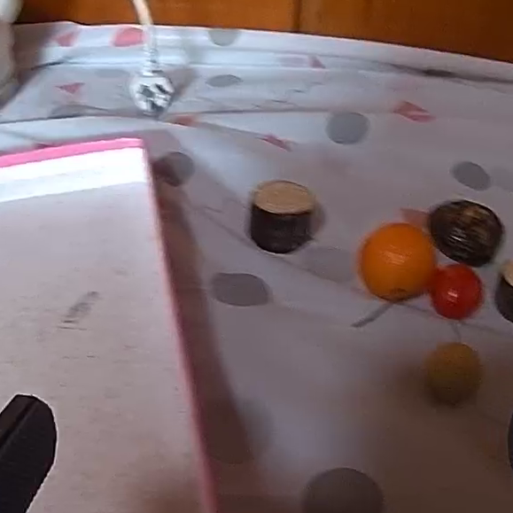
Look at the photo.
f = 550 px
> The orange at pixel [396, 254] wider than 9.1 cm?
no
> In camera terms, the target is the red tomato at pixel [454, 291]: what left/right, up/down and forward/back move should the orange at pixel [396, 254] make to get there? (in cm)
3 cm to the right; 2 cm down; 0 cm forward
